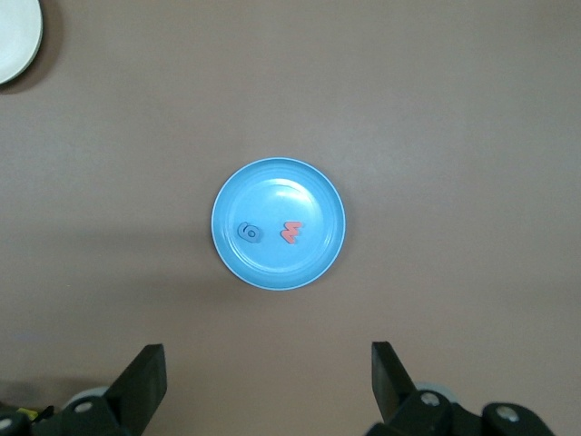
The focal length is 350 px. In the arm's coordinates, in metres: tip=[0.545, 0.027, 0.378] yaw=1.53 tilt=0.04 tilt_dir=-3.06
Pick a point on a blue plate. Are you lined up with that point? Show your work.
Blue plate: at (279, 213)
Going straight down, the gripper lands at: (284, 240)
Error right in the picture ≈ -0.008 m
Error up in the picture ≈ 0.042 m
Picture right, in the arm's axes = (cos(yaw), sin(yaw)) = (cos(1.53), sin(1.53)) = (0.041, 0.999)
Picture up, in the arm's axes = (-sin(yaw), cos(yaw)) = (-0.999, 0.041)
Move = error right × picture right + error up × picture up = -0.008 × (0.041, 0.999) + 0.042 × (-0.999, 0.041) = (-0.042, -0.006) m
New position = tip + move = (0.545, 0.027) + (-0.042, -0.006) = (0.503, 0.021) m
Distance to move = √((-0.042)² + (-0.006)²) = 0.042 m
Lined up (within 0.02 m)? 0.042 ≥ 0.02, so no
